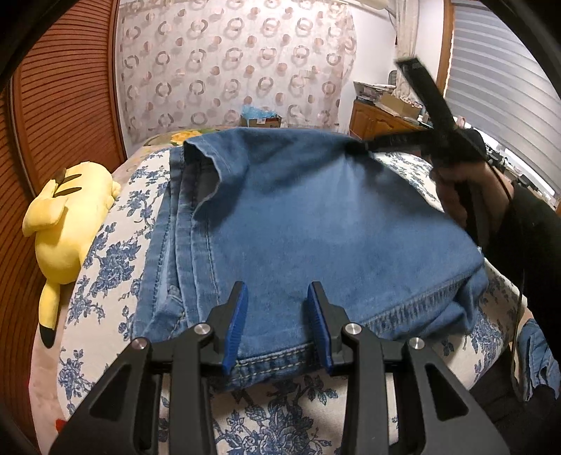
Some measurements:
closest to cam between the point at (x=414, y=258) and the blue-flowered bedspread located at (x=105, y=269)? Don't guess: give 'unknown' if it isn't shown.
=> the point at (x=414, y=258)
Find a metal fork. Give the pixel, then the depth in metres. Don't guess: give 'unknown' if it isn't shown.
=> unknown
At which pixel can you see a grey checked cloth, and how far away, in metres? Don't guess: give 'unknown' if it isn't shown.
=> unknown
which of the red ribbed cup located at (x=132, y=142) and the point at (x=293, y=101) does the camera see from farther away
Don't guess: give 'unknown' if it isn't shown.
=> unknown
If you measured straight from the point at (x=204, y=149) to the pants located at (x=298, y=224) with a ruler, what would you get? Don't guess: give 'unknown' if it isn't shown.
=> 0.099m
